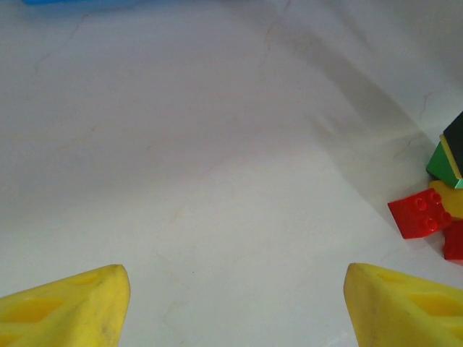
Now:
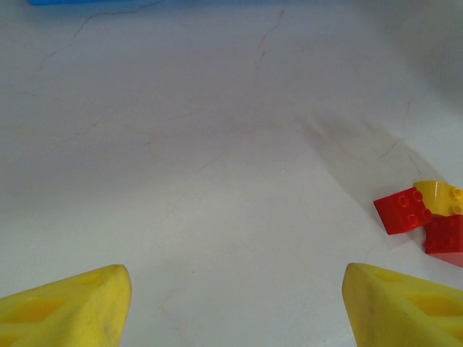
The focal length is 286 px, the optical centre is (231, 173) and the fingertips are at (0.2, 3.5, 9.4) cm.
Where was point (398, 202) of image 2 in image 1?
[415, 205]
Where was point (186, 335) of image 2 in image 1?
out of view
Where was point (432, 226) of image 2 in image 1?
[451, 230]
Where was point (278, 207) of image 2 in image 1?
[287, 211]
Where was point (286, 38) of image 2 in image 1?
[293, 31]
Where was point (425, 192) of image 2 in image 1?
[443, 194]
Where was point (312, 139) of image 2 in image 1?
[322, 138]
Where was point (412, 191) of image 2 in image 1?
[430, 192]
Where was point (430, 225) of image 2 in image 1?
[450, 229]
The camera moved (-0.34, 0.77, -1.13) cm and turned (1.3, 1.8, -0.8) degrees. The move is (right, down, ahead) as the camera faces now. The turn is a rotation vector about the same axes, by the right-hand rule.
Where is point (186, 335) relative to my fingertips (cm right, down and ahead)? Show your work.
Same point in image 1: out of view, so can't triangulate
Depth ≈ 18.5 cm
Right of the camera ≈ -3.0 cm
Down from the camera ≈ 10.7 cm
Offset = (right, down, depth) − fingertips = (-3.0, 10.7, 18.5) − (0.2, 3.5, 9.4) = (-3.2, 7.2, 9.1) cm
Between the fingers? no
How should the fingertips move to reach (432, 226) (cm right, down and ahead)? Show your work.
Same point in image 1: (451, 230)
Lens distortion: small
Corrected for the turn = (451, 230) rotated by (-1.3, -1.8, 0.8) degrees = (437, 238)
Shift in y = 238 − 226 = 12 px
Pixels from centre = 238 − 173 = 65 px
Depth = (focal length × move down − pixels from centre × move ahead) ÷ shift = (286 × 0.77 − 65 × (-1.13)) ÷ 12 = (220.22 − (-73.45)) ÷ 12 = 293.67 ÷ 12 = 24.5 cm
Right of the camera ≈ 17.5 cm
Down from the camera ≈ 4.6 cm
Offset = (right, down, depth) − fingertips = (17.5, 4.6, 24.5) − (0.2, 3.5, 9.4) = (17.3, 1.1, 15.1) cm
Between the fingers? no
